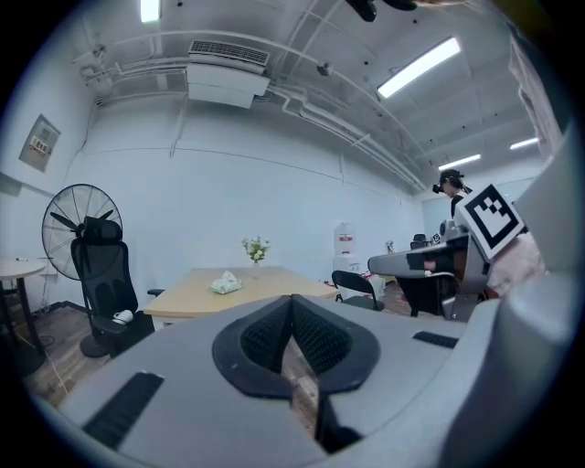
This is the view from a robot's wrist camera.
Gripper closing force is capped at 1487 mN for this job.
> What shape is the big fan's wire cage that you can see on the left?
The fan's cage is round.
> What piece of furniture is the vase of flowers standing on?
The light wooden table
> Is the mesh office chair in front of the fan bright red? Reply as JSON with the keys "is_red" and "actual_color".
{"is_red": false, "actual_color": "black"}
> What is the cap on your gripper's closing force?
1487 mN
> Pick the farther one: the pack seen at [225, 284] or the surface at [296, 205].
The surface at [296, 205]
